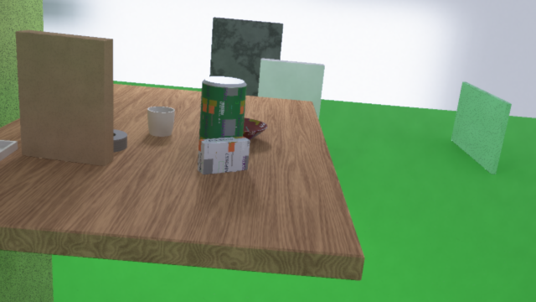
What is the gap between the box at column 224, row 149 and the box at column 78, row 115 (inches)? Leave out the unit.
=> 4.9
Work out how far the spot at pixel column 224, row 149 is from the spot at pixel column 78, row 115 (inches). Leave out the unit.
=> 8.0
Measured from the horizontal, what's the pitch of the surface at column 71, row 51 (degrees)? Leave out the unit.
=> 90
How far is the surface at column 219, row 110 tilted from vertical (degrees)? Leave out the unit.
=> 0
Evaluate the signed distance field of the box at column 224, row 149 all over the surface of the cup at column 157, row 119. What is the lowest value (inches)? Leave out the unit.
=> 6.7
